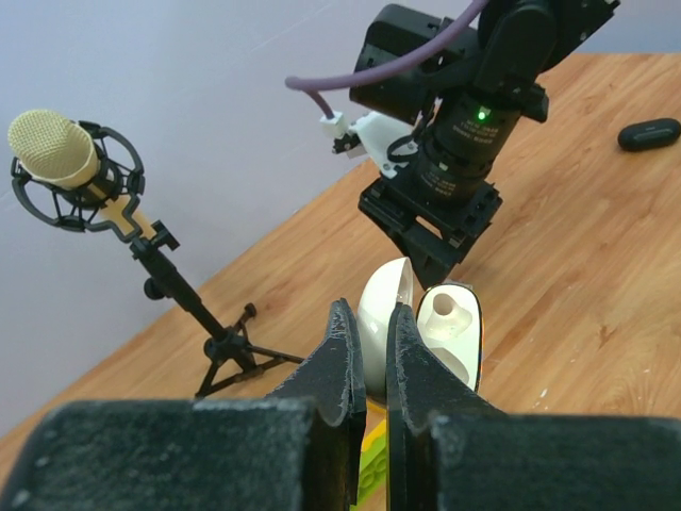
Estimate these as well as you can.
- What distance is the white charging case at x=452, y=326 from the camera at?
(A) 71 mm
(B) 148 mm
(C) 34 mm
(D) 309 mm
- B
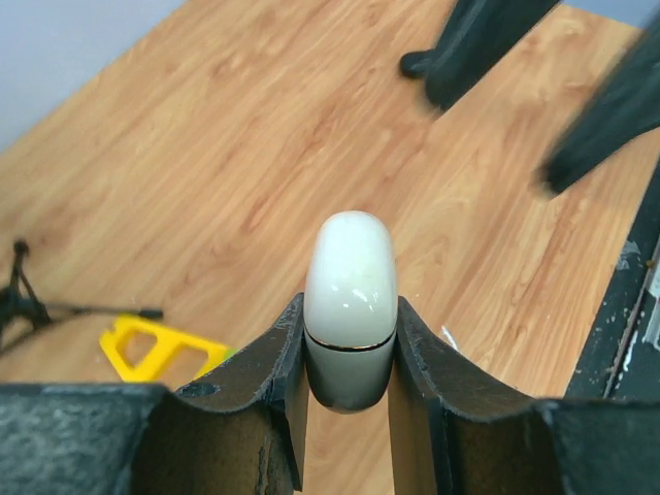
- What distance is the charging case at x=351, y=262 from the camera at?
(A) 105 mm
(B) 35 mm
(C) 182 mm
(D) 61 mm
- A
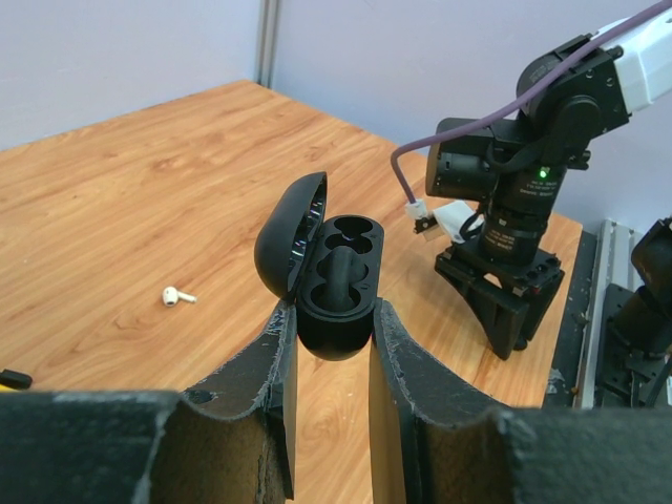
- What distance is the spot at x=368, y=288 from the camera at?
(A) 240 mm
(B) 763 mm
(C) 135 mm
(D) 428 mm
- C
